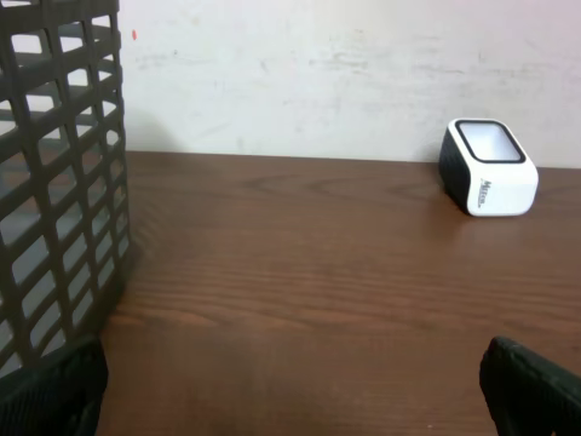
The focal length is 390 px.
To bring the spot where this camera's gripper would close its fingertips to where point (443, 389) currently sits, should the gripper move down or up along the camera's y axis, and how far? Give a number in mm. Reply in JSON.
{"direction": "down", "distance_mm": 86}

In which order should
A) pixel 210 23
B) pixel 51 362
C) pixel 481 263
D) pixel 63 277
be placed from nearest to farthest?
pixel 51 362, pixel 63 277, pixel 481 263, pixel 210 23

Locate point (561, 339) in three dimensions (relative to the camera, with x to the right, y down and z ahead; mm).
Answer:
(220, 99, 315)

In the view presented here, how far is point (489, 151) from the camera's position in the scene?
471 millimetres

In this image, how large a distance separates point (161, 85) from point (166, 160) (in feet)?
0.34

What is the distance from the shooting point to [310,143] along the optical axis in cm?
59.9

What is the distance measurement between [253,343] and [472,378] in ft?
0.54

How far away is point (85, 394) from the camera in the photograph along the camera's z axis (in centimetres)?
8.7

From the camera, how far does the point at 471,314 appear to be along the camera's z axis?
1.100 feet

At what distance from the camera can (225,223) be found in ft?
1.45

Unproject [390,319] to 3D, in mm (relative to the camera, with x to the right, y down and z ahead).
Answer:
(84, 85, 328)

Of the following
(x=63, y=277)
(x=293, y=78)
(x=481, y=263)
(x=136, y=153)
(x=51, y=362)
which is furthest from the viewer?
(x=136, y=153)

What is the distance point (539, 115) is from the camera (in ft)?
1.90

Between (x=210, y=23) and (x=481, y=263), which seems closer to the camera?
(x=481, y=263)

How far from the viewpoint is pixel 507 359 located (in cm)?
8.3

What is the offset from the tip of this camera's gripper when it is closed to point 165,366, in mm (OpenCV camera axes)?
(-90, 72, 186)

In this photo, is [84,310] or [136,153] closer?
[84,310]

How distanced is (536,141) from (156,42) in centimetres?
57.6

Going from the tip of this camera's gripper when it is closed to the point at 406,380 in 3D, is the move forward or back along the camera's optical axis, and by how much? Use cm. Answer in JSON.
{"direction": "forward", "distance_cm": 18.4}

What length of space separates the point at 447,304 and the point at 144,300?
26.3cm

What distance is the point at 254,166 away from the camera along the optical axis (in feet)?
1.88

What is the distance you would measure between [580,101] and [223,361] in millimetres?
619

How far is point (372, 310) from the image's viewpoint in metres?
0.34

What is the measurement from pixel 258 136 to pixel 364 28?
8.19 inches

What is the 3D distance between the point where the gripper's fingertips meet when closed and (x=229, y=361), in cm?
21.0

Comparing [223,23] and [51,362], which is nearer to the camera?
[51,362]

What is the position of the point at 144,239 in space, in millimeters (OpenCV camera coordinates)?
(-152, 22, 411)
